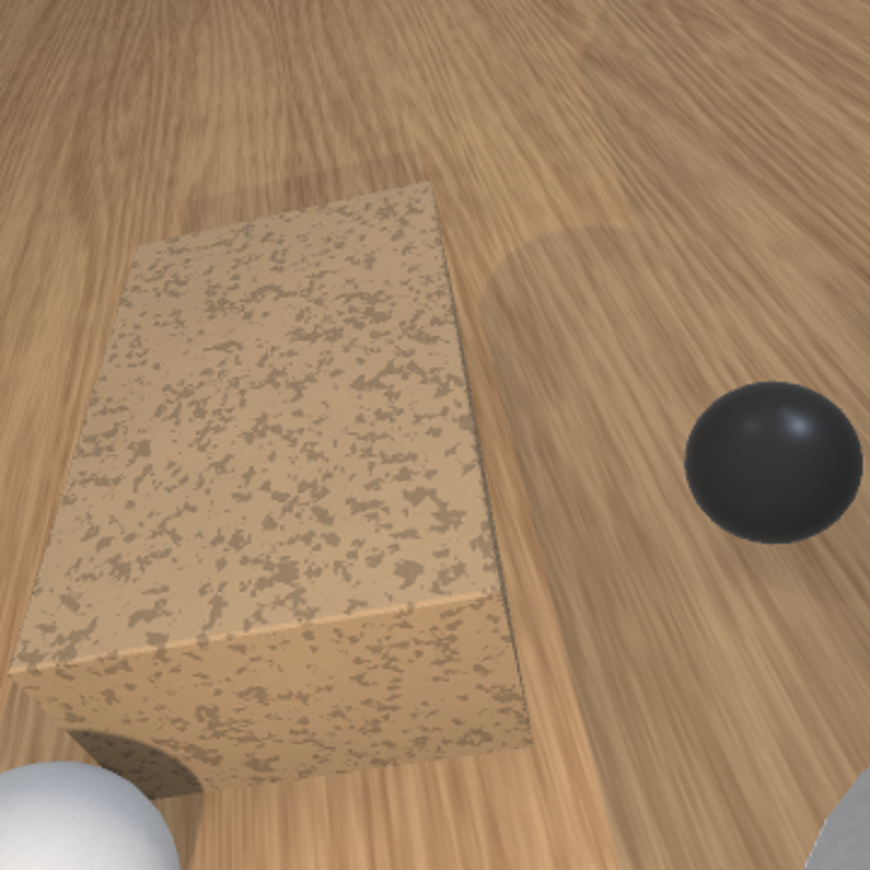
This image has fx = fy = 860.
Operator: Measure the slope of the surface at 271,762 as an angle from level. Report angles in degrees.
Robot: 90°
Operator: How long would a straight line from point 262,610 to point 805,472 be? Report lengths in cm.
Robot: 13 cm
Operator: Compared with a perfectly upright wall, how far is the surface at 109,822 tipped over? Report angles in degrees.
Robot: 37°
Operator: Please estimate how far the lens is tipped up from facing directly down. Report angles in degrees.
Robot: 46°
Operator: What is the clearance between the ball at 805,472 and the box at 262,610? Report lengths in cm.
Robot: 5 cm
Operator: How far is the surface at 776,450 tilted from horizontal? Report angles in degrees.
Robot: 35°
